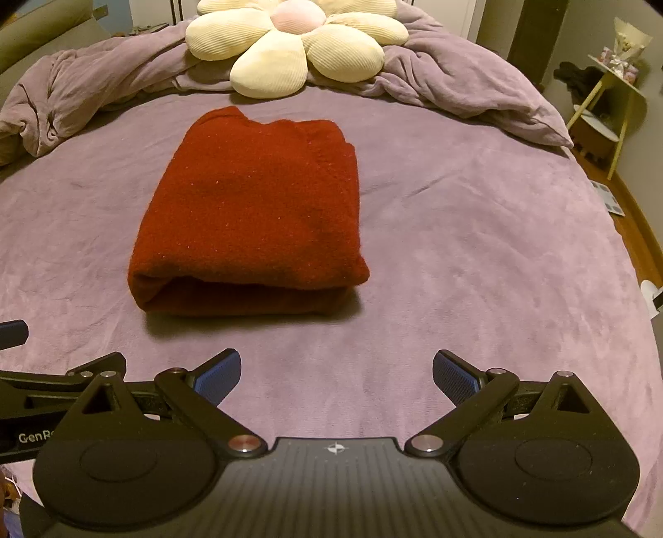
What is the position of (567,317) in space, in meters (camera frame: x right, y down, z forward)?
(0.268, 0.044, 0.284)

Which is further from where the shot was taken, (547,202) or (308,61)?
(308,61)

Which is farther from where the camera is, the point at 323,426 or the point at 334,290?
the point at 334,290

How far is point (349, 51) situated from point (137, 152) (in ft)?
1.479

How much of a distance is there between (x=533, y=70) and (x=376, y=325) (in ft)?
11.534

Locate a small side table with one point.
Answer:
[613, 83]

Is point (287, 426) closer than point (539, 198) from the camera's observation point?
Yes

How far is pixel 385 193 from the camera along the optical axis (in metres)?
0.386

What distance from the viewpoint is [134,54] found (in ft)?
1.508

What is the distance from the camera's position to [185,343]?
267 millimetres

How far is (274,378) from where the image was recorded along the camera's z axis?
0.833 feet

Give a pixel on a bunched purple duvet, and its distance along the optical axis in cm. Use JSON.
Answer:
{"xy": [456, 83], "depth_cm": 47.8}

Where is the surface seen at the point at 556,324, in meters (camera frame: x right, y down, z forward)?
(0.247, 0.050, 0.279)

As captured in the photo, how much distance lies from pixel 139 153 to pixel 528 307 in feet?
2.125

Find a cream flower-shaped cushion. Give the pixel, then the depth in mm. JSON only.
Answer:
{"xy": [289, 42], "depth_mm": 512}

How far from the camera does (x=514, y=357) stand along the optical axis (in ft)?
0.863

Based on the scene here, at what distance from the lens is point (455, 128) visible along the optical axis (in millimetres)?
488

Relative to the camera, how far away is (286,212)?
256 mm

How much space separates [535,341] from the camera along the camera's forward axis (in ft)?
0.886

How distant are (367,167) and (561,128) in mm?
449
